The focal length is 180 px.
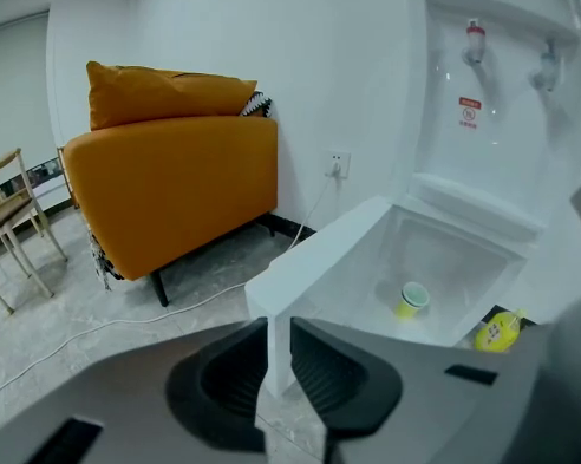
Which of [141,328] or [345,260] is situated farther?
[141,328]

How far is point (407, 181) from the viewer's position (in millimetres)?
250

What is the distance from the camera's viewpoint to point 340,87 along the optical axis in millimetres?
465

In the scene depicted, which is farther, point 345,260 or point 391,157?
point 391,157

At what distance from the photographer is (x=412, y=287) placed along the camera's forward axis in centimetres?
41.3

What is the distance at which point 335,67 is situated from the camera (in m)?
0.43

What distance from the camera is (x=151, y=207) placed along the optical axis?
1.216 ft

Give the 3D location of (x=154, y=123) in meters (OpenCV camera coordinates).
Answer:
(-0.316, -0.258, 0.310)

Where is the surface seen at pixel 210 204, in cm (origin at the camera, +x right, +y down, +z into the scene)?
(-25.0, -8.6, 52.4)

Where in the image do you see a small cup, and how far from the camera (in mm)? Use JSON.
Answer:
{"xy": [413, 299], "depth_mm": 398}

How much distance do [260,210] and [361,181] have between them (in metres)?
0.41

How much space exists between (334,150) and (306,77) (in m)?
0.28

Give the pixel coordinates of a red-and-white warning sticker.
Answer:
(468,113)

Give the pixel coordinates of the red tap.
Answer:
(475,41)

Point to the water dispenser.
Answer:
(510, 163)

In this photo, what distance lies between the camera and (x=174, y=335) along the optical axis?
0.42 m

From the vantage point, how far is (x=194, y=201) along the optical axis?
470mm

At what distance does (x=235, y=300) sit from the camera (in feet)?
1.82

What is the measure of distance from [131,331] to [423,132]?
844mm

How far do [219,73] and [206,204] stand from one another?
2.379ft

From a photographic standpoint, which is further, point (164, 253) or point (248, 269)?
point (248, 269)
